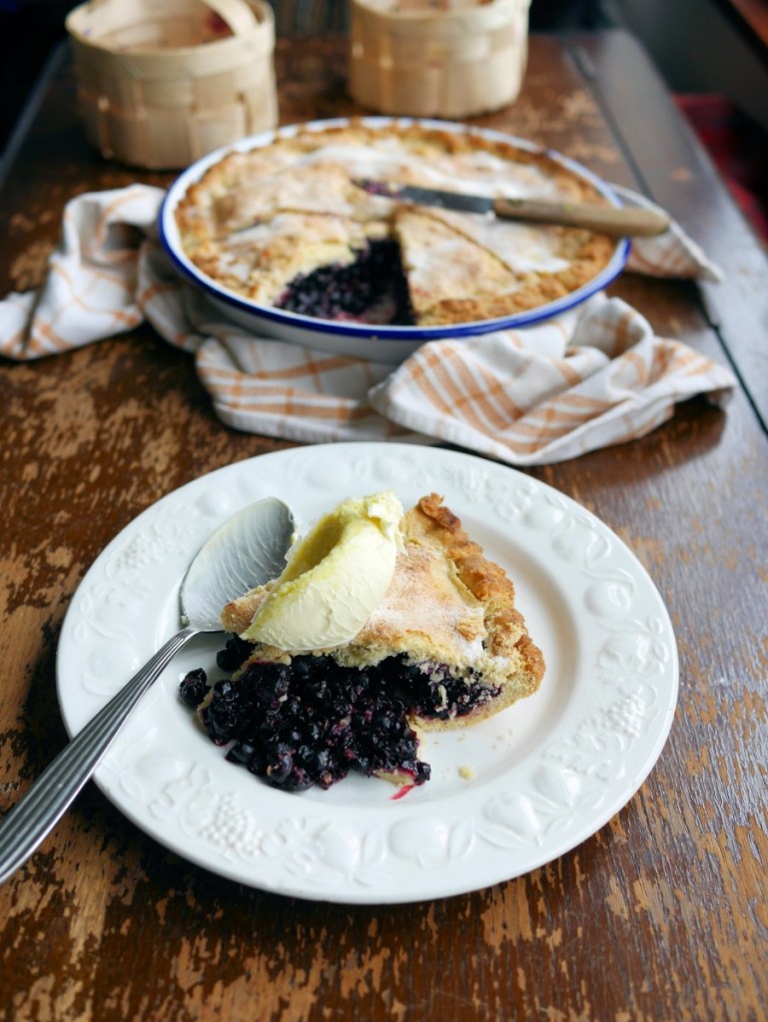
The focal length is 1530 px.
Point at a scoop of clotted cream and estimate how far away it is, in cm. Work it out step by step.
Location: (333, 577)
Edges: (275, 644), (395, 497)
Size in pixels = √((395 - 275)² + (644 - 497)²) = 190 px
True size ≈ 7.3 cm
Distance = focal length · true size / size in pixels = 1530 · 7.3 / 190 = 58.8 cm
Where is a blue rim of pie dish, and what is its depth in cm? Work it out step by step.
Location: (354, 325)
Edges: (158, 227), (624, 259)
Size in pixels = √((624 - 158)² + (259 - 227)²) = 467 px
True size ≈ 23.8 cm
Distance = focal length · true size / size in pixels = 1530 · 23.8 / 467 = 78.0 cm
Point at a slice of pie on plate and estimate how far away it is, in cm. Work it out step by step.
Location: (378, 669)
Edges: (218, 742), (512, 598)
Size in pixels = √((512 - 218)² + (742 - 598)²) = 327 px
True size ≈ 12.8 cm
Distance = focal length · true size / size in pixels = 1530 · 12.8 / 327 = 59.9 cm
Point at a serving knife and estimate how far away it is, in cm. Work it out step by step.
Location: (529, 209)
Edges: (355, 181), (668, 227)
Size in pixels = √((668 - 355)² + (227 - 181)²) = 316 px
True size ≈ 17.6 cm
Distance = focal length · true size / size in pixels = 1530 · 17.6 / 316 = 85.2 cm
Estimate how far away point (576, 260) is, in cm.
83.3
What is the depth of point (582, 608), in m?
0.63
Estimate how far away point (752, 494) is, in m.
0.73
